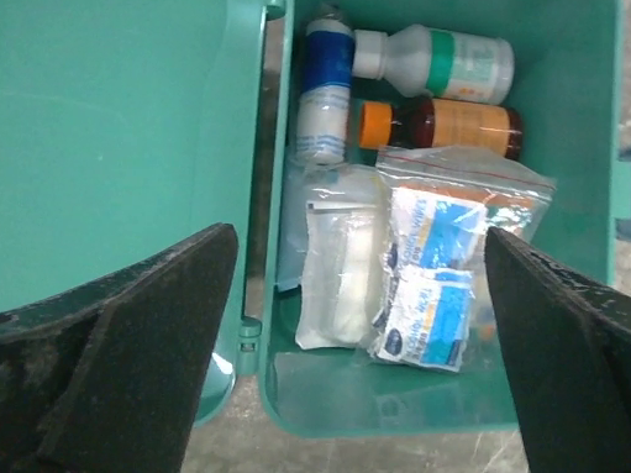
Operator: Would the kit be on the left or right hand side of a person looking over the camera's shoulder?
(a) right
(b) left
Robot: (a)
Operator: Reading the photo as a north-up map, which of the brown bottle at (441, 125) or the kit would you reach first when walking in from its southern edge?
(a) the brown bottle
(b) the kit
Robot: (a)
Operator: Splitting the image with a vertical line between the brown bottle at (441, 125) and the kit, is the brown bottle at (441, 125) in the left or right part?
(a) right
(b) left
Robot: (b)
Operator: Sweeping your gaze from the left side of the picture, which of the white bottle at (447, 63) or the gauze packet at (337, 277) would you notice earlier?
(a) the white bottle
(b) the gauze packet
Robot: (b)
Operator: If the arms must not cross, with one working from the image's left and the other from its right, which object goes to the left arm, the white bottle at (447, 63) or the gauze packet at (337, 277)?
(a) the gauze packet
(b) the white bottle
Robot: (a)
Operator: Packing a shelf left to right in the order shown in the photo, does the brown bottle at (441, 125) go in before or after the blue-white tube?
(a) after
(b) before
Robot: (a)
